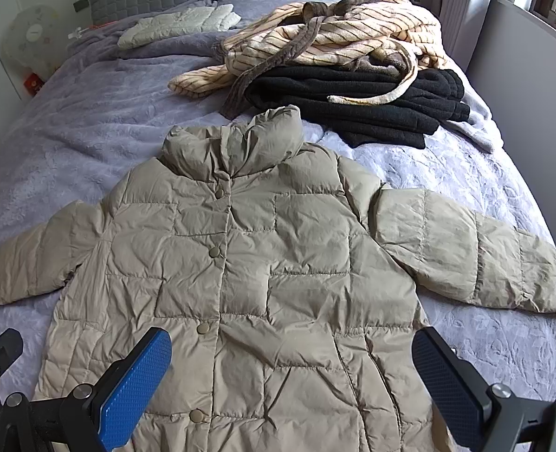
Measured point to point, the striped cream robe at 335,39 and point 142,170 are 460 mm apart.
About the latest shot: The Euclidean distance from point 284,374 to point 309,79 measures 536 mm.
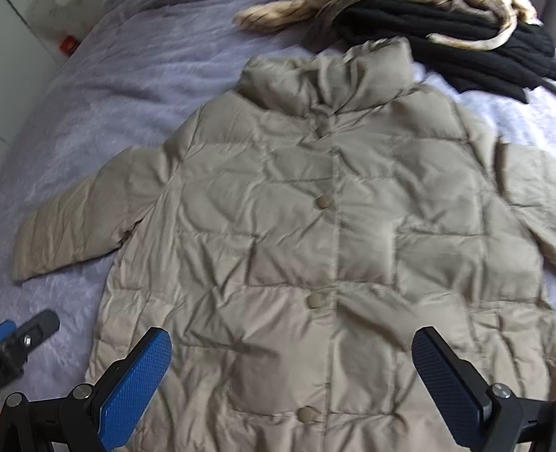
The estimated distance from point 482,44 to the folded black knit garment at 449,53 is 77 mm.
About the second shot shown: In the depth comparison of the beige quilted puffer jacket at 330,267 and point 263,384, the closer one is point 263,384.
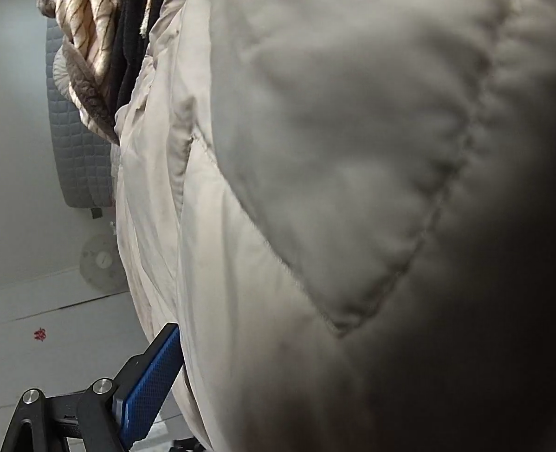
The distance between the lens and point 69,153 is 1264 mm.
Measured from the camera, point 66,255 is 1876 mm away.
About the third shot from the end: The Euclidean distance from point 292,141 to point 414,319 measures 324 mm.
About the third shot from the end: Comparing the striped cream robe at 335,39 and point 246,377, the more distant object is the striped cream robe at 335,39.
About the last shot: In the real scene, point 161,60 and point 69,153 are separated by 1670 mm, point to point.
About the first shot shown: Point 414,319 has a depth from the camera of 326 mm.
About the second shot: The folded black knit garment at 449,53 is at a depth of 354 mm.
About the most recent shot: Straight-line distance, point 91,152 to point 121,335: 1348 mm.
